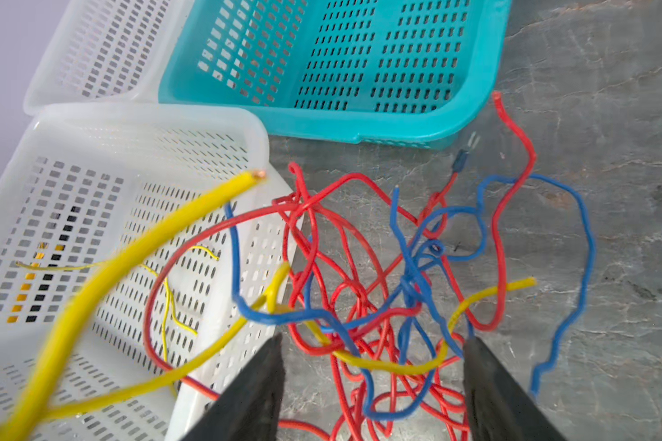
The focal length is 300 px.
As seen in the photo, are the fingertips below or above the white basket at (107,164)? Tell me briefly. The fingertips appear below the white basket at (107,164) in the photo.
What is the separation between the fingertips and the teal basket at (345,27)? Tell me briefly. Distance is 320 mm.
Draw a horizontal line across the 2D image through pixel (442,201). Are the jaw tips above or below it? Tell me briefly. In the 2D image, the jaw tips are below pixel (442,201).
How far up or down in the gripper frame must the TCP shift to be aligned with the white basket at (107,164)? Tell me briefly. Shift 61 mm down.
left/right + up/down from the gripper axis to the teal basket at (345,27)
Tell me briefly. Shift 26 mm left and 79 mm up.
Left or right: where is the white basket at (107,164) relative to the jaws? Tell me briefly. Left, that's it.
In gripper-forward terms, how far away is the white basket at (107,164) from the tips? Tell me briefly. About 280 mm, forward only.
